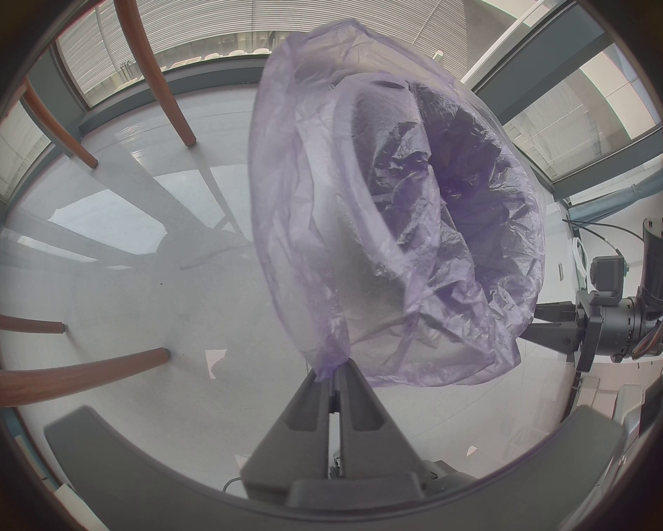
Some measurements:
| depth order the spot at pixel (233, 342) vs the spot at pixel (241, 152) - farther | the spot at pixel (241, 152) |
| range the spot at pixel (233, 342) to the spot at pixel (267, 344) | 5.5 centimetres |
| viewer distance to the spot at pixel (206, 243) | 26.5 centimetres |
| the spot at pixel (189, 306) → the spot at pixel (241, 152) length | 30.0 centimetres |
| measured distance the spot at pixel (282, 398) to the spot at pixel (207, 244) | 28.6 centimetres |
